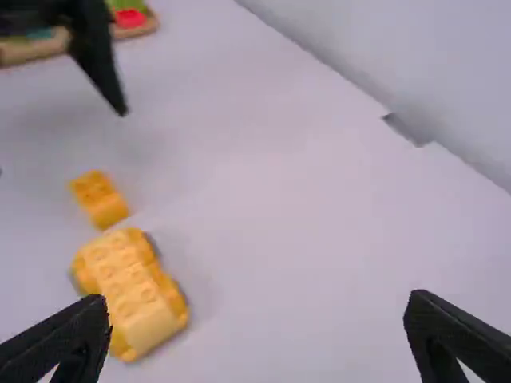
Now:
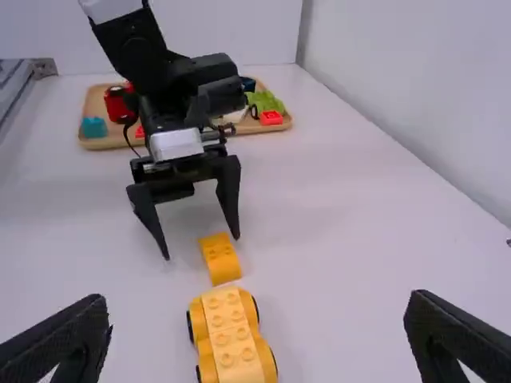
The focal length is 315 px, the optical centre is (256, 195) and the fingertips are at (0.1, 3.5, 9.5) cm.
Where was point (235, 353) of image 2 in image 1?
[133, 299]
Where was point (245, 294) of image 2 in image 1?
[135, 234]
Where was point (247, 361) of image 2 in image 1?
[149, 303]
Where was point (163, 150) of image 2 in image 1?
out of view
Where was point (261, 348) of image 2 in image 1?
[163, 284]
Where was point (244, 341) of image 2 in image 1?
[141, 283]
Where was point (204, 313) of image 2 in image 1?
[88, 268]
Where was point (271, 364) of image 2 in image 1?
[178, 297]
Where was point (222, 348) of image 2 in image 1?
[117, 298]
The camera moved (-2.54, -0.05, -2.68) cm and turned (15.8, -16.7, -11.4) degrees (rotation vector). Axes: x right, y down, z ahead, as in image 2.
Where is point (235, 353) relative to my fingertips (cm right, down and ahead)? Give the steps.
Match in image 1: (133, 299)
Lens distortion: small
Without the rotation = (133, 299) rotated by (-15.8, 16.7, 11.4) degrees = (194, 374)
Shift in x = 194 - 235 = -41 px
Pixels from centre = 194 - 256 = -62 px
Depth = (focal length * move right - pixels from centre * move ahead) / shift = (315 * (-2.54) - (-62) * (-2.68)) / (-41) = (-800.1 - 166.16) / (-41) = -966.26 / (-41) = 23.6 cm
Right of the camera ≈ -1.6 cm
Down from the camera ≈ 12.0 cm
From the fingertips = (right, down, depth) - fingertips = (-1.6, 12.0, 23.6) - (0.1, 3.5, 9.5) = (-1.7, 8.5, 14.1) cm
Between the fingers? no
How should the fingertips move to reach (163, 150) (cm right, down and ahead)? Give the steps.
Match in image 1: out of view, so can't triangulate
Depth by eye ≈ 25.6 cm
Right of the camera = (x - centre x) * depth / focal length = (163 - 256) * 25.6 / 315 = -7.6 cm
Down from the camera = (y - centre y) * depth / focal length = (150 - 195) * 25.6 / 315 = -3.7 cm
From the fingertips = (right, down, depth) - fingertips = (-7.6, -3.7, 25.6) - (0.1, 3.5, 9.5) = (-7.7, -7.2, 16.1) cm
Between the fingers? no
